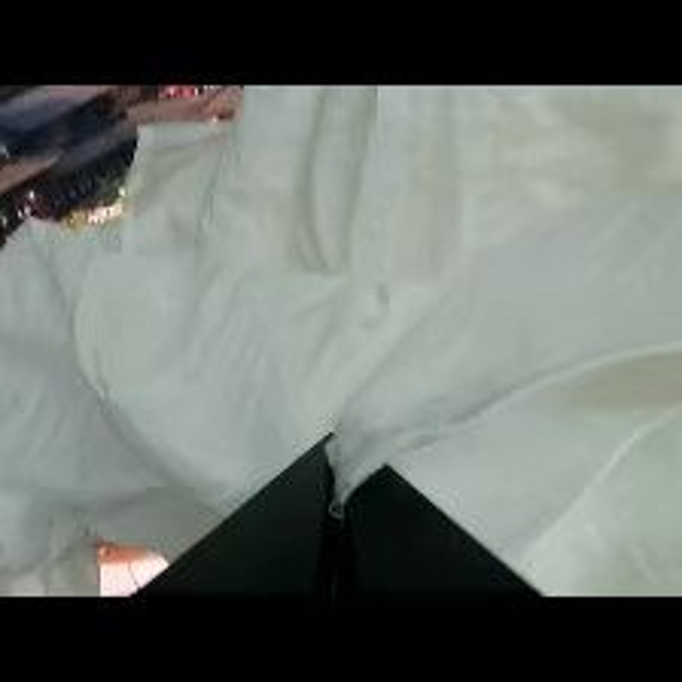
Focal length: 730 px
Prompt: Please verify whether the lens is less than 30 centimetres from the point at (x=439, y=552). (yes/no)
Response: Yes.

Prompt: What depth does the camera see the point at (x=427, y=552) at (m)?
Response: Roughly 0.117 metres.

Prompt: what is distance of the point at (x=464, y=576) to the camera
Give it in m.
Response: Roughly 0.110 metres from the viewpoint.

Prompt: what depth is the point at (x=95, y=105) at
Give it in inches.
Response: 13.0 inches from the camera.

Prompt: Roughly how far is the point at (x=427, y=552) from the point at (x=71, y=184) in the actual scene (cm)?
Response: Approximately 27.3 centimetres.

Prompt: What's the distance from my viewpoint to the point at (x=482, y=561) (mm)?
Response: Maybe 116 millimetres.

